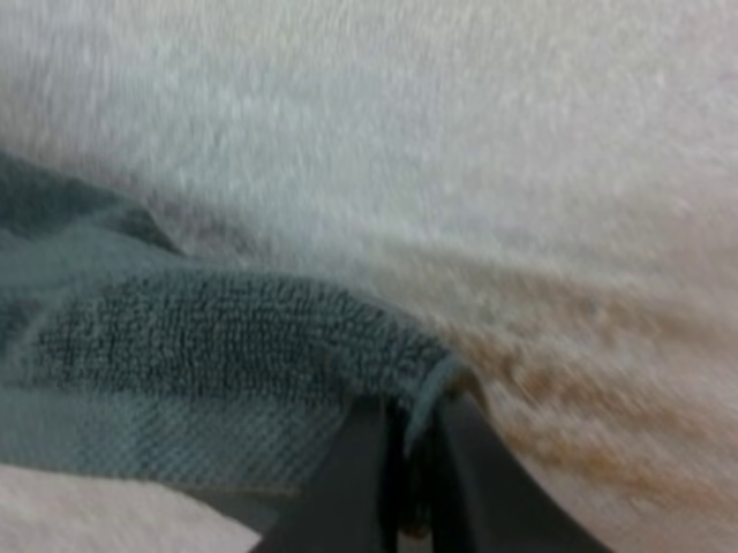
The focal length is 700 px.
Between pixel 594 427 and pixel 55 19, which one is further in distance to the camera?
pixel 55 19

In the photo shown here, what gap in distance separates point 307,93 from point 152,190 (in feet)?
0.297

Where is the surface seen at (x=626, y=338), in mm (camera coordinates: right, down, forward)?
(110, 23, 312)

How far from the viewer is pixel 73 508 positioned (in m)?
0.321

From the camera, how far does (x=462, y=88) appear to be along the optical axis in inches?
13.32

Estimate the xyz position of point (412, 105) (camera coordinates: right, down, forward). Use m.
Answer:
(0.017, -0.088, 0.340)

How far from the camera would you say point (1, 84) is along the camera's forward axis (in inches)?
14.57

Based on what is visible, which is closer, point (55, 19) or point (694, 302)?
point (694, 302)

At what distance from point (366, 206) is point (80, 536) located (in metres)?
0.199

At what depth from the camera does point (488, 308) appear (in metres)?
0.331

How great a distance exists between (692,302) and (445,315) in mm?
108

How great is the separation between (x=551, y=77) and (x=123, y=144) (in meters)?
0.213

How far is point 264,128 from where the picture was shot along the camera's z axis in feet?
1.141

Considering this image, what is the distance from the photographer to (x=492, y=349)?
0.330 metres

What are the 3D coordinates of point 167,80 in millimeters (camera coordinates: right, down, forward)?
(-106, -105, 359)

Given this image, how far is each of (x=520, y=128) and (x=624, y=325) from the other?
0.337 ft

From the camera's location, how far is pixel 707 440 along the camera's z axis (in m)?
0.302

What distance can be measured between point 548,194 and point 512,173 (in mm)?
19

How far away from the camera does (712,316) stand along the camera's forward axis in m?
0.310

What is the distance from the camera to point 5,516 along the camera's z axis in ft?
1.066
